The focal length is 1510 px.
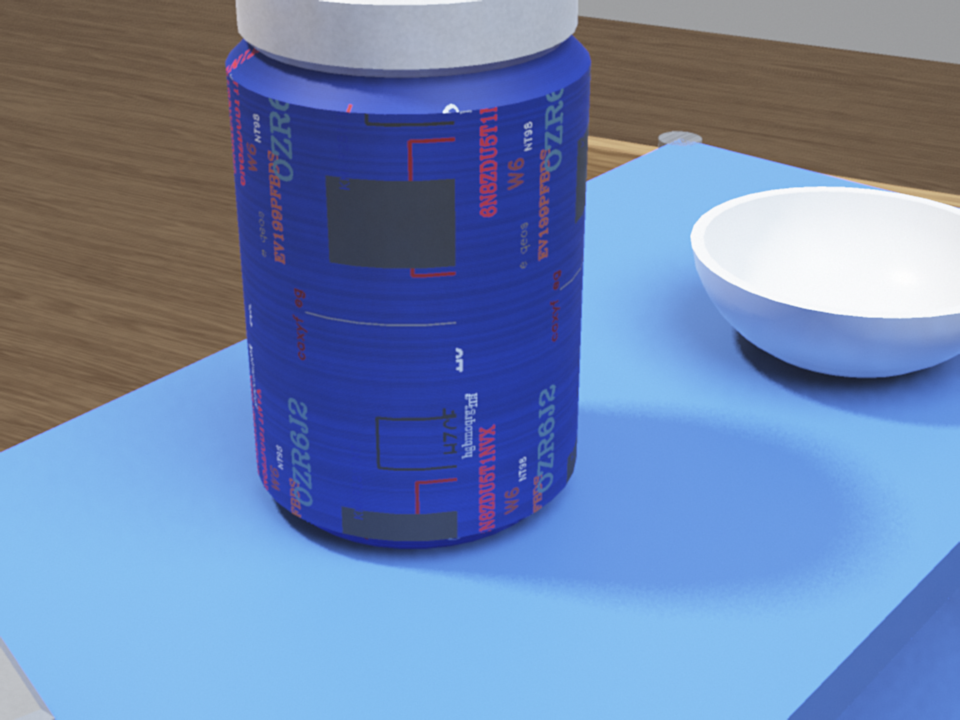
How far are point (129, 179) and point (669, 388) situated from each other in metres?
3.637

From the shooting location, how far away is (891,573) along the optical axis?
298 millimetres

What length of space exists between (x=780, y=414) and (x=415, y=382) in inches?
4.36

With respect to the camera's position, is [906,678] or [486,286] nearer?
[486,286]

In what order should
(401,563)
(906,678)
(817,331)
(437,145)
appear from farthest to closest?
1. (906,678)
2. (817,331)
3. (401,563)
4. (437,145)

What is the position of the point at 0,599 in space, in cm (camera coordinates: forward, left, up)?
(29.0, 9.2, -4.6)

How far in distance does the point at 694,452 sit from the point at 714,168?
18.6 cm

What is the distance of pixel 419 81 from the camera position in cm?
25.9

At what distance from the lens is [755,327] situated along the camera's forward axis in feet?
1.173

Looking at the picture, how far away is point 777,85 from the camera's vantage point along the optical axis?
4566 mm

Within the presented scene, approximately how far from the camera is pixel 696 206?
47.2 cm

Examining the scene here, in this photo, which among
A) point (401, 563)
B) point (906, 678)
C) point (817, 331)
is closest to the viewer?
point (401, 563)

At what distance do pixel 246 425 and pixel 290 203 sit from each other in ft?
0.300

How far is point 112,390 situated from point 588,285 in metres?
2.540

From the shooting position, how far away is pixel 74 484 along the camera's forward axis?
1.073 ft

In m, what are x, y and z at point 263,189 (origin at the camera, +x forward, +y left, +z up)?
(0.276, 0.039, 0.031)

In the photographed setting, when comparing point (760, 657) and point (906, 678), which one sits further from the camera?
point (906, 678)

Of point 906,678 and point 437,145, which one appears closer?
point 437,145

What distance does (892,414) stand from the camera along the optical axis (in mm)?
355

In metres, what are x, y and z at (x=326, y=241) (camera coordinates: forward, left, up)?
(0.271, 0.027, 0.021)

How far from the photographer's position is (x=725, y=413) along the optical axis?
35.5 centimetres

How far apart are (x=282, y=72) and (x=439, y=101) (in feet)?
0.097

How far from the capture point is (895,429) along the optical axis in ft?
1.143
